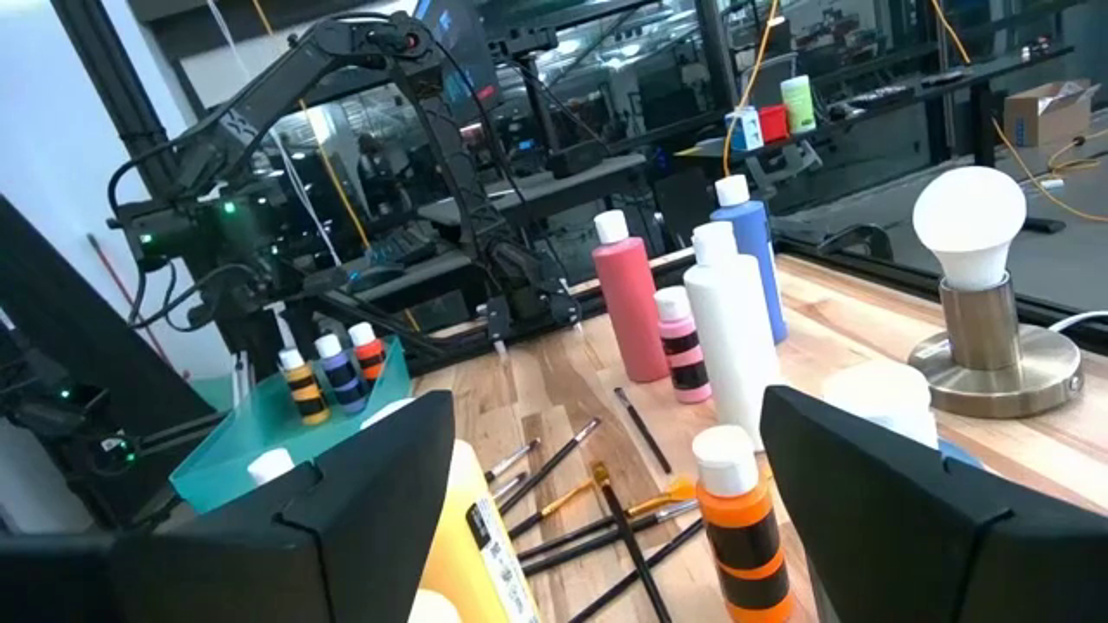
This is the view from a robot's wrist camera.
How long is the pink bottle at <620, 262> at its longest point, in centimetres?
16.9 centimetres.
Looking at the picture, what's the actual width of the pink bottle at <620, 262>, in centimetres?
4.5 centimetres.
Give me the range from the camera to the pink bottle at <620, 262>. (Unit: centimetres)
51.2 centimetres.
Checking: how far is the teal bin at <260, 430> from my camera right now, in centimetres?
67.5 centimetres.
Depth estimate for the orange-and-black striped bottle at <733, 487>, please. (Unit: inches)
9.7 inches.
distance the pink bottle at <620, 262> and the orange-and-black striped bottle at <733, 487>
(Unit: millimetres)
293 millimetres.
